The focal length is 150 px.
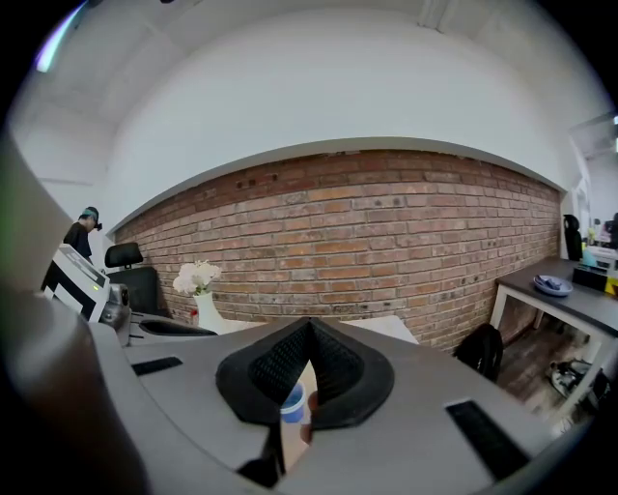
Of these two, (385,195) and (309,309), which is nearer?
(385,195)

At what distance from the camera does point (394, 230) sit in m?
0.590

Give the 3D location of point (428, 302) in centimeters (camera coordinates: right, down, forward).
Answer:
(59.5, 28.0, 58.9)

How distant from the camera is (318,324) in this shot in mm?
97

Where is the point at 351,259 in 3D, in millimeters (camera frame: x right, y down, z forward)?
(187, 58, 630)

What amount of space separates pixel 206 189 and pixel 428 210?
45.99 inches

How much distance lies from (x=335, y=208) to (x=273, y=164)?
1.203 feet

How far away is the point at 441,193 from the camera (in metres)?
0.534

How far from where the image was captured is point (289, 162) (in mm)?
630

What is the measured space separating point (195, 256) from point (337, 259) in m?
0.836

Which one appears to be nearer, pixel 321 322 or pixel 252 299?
pixel 321 322

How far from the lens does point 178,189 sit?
2.082ft

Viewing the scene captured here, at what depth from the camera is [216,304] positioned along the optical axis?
0.771 m

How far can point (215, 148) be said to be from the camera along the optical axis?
0.526m

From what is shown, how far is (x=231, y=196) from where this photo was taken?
27.20 inches

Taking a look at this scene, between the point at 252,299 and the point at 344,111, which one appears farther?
the point at 252,299

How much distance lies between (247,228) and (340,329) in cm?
70.2

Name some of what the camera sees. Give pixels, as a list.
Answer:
- blue container (290, 403)
